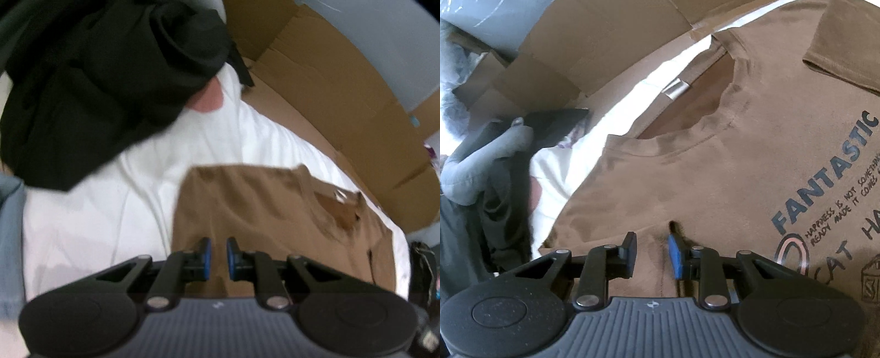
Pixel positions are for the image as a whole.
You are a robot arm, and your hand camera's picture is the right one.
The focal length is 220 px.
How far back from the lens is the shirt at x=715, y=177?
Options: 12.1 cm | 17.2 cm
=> 17.2 cm
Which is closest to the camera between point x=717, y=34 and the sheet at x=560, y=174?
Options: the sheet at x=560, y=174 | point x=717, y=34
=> point x=717, y=34
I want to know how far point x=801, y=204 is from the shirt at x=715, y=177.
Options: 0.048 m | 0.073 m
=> 0.073 m
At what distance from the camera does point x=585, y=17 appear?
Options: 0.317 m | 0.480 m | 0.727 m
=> 0.317 m
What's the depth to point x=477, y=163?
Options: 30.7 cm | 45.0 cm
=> 30.7 cm
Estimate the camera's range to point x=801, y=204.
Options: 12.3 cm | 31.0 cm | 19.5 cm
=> 12.3 cm
